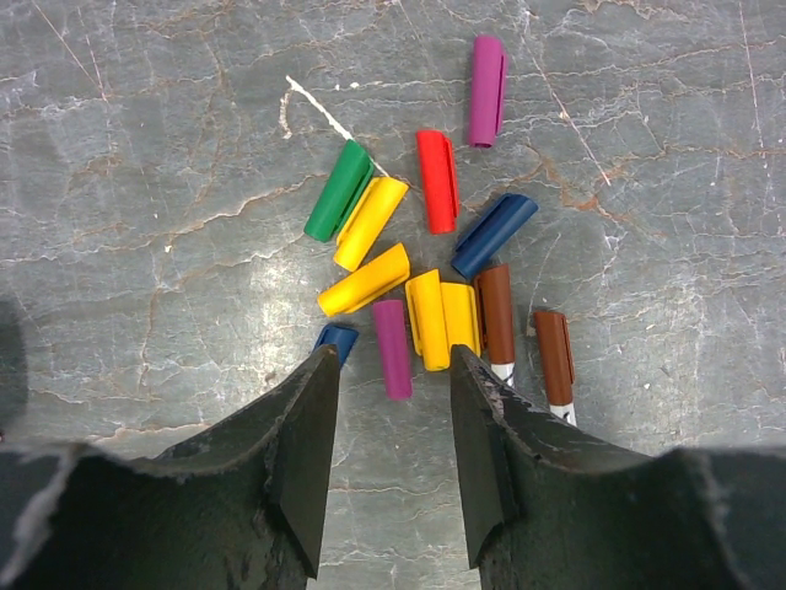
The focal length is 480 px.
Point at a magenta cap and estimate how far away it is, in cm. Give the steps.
Pixel: (489, 62)
Endpoints: (484, 147), (491, 37)
Size in pixels = sqrt((491 - 484)^2 + (147 - 37)^2) = 110 px
Actual size ≈ 4.3 cm
Depth = focal length * actual size / size in pixels = 480 * 4.3 / 110 = 18.8 cm
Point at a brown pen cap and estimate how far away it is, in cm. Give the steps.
Pixel: (549, 322)
Endpoints: (548, 311), (563, 404)
Size in pixels = sqrt((563 - 548)^2 + (404 - 311)^2) = 94 px
Actual size ≈ 4.2 cm
Depth = focal length * actual size / size in pixels = 480 * 4.2 / 94 = 21.4 cm
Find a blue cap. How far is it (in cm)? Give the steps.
Pixel: (511, 209)
Endpoints: (456, 268), (524, 195)
Size in pixels = sqrt((524 - 456)^2 + (268 - 195)^2) = 100 px
Actual size ≈ 4.0 cm
Depth = focal length * actual size / size in pixels = 480 * 4.0 / 100 = 19.2 cm
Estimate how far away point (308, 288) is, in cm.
20.5
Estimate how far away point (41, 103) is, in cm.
19.2
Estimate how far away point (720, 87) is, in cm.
20.5
